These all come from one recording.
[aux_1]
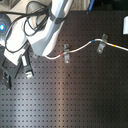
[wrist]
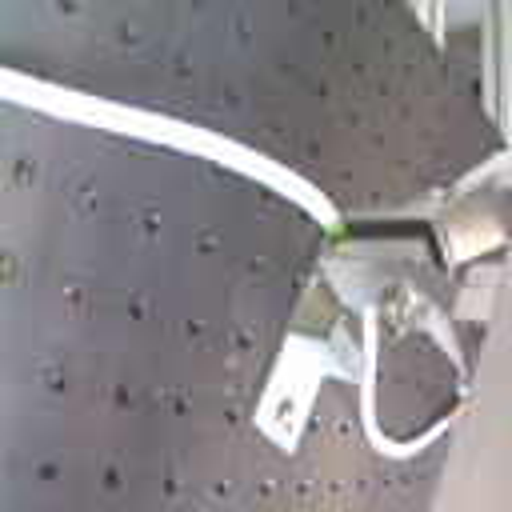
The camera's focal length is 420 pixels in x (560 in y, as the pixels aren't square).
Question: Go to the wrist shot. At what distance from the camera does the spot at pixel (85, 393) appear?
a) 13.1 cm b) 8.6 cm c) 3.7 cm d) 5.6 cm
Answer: a

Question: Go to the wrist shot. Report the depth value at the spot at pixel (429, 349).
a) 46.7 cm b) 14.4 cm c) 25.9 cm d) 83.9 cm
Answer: c

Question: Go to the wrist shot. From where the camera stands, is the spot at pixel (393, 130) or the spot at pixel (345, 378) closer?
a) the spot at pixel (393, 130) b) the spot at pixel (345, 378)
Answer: b

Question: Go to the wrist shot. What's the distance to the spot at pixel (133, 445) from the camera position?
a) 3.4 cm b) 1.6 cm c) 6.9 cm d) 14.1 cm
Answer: d

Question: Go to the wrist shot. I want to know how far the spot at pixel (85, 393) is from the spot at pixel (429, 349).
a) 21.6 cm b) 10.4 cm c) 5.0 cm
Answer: a

